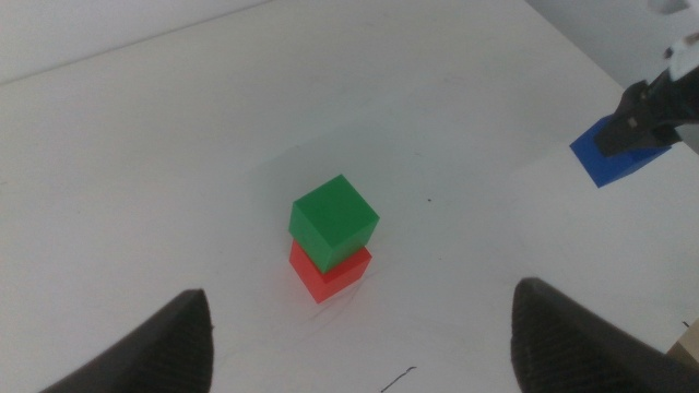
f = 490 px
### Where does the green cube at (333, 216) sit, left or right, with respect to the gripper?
left

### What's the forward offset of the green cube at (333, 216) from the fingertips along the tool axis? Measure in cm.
24.8

